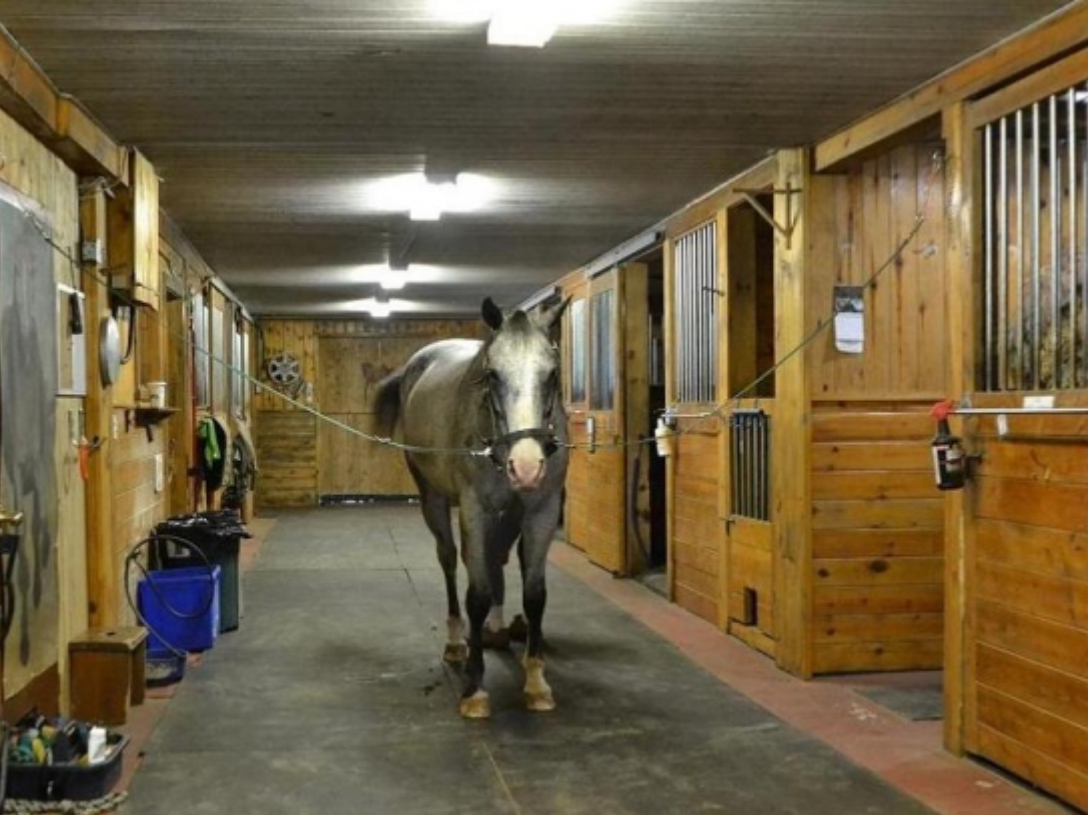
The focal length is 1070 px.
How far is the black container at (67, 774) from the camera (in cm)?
323.6
